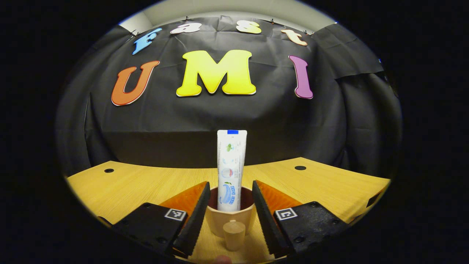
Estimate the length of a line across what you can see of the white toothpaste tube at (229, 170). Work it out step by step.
True size: about 2.9 cm
Edges: (217, 170), (242, 170)
Size in pixels = 242 - 217 = 25 px
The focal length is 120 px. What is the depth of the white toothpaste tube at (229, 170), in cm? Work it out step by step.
Depth = focal length * true size / size in pixels = 120 * 2.9 / 25 = 13.9 cm
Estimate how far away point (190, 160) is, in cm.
43.0
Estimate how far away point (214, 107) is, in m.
0.445
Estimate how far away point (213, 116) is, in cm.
44.2
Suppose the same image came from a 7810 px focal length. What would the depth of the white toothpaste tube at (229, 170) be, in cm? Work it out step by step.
Depth = focal length * true size / size in pixels = 7810 * 2.9 / 25 = 906.0 cm
